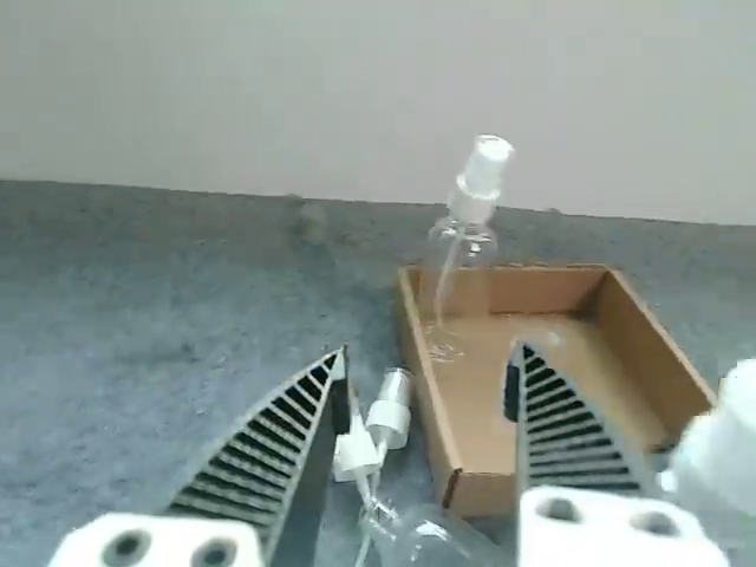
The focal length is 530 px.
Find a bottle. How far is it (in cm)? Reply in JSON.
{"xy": [423, 536], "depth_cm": 24.9}
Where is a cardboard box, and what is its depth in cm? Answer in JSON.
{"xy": [581, 313], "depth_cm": 38.5}
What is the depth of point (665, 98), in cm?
44.3
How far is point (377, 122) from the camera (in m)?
0.445
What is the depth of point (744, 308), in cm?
41.7
